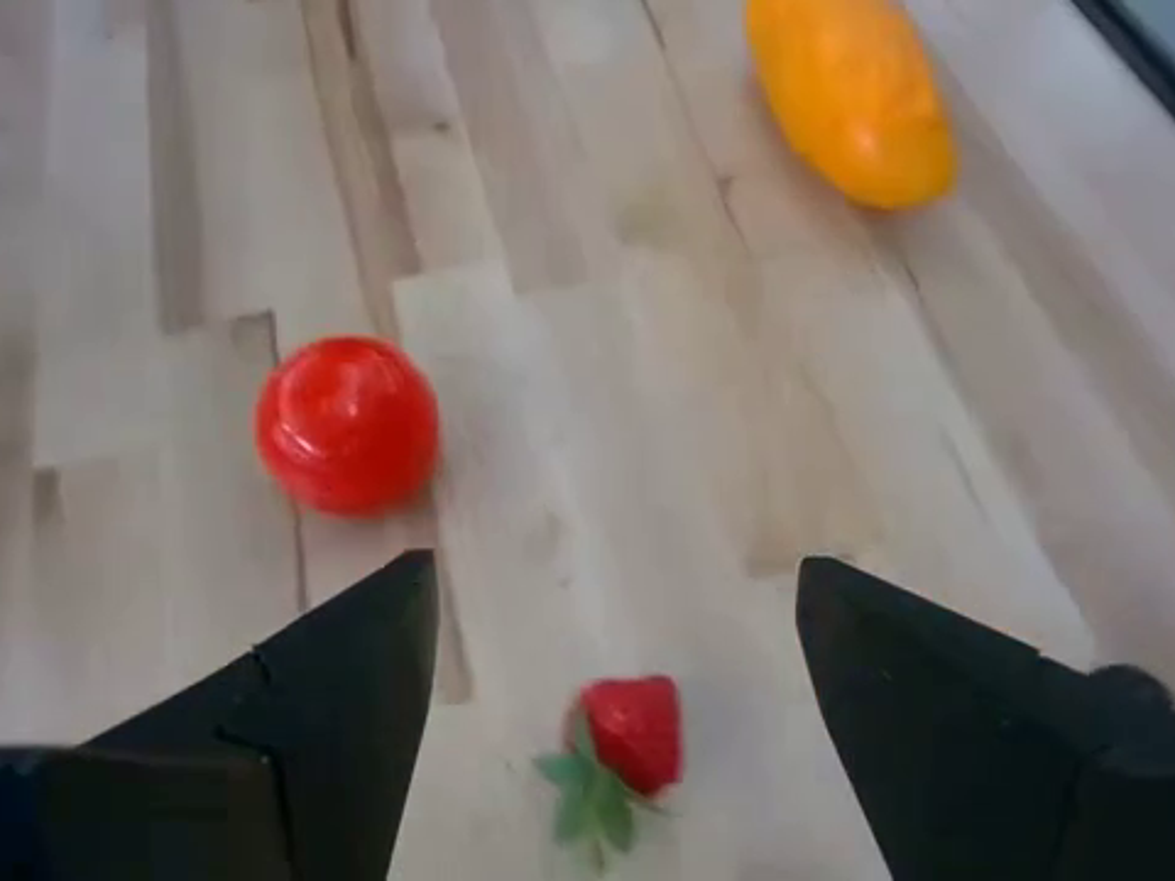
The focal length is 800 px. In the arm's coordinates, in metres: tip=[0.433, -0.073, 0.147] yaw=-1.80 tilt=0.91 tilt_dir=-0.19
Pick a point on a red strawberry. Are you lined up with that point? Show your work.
Red strawberry: pixel (627, 732)
Spot straight below the gripper: (611, 741)
Error right in the picture ≈ 0.004 m
Error up in the picture ≈ 0.001 m
Picture right, in the arm's axes = (cos(yaw), sin(yaw)) = (cos(-1.80), sin(-1.80)) = (-0.227, -0.974)
Picture up, in the arm's axes = (-sin(yaw), cos(yaw)) = (0.974, -0.227)
Move = error right * picture right + error up * picture up = 0.004 * (-0.227, -0.974) + 0.001 * (0.974, -0.227) = (0.000, -0.004) m
Target = tip + move = (0.433, -0.073) + (0.000, -0.004) = (0.433, -0.077) m
Length of the move = sqrt(0.000^2 + (-0.004)^2) = 0.004 m
Lined up (within 0.02 m)? 0.004 < 0.02, so yes
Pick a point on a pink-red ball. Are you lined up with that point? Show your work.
Pink-red ball: pixel (348, 422)
Spot straight below the gripper: (611, 741)
Error right in the picture ≈ -0.071 m
Error up in the picture ≈ 0.082 m
Picture right, in the arm's axes = (cos(yaw), sin(yaw)) = (cos(-1.80), sin(-1.80)) = (-0.227, -0.974)
Picture up, in the arm's axes = (-sin(yaw), cos(yaw)) = (0.974, -0.227)
Move = error right * picture right + error up * picture up = -0.071 * (-0.227, -0.974) + 0.082 * (0.974, -0.227) = (0.096, 0.051) m
Target = tip + move = (0.433, -0.073) + (0.096, 0.051) = (0.529, -0.022) m
Length of the move = sqrt(0.096^2 + 0.051^2) = 0.109 m
Lined up (within 0.02 m)? 0.109 >= 0.02, so no
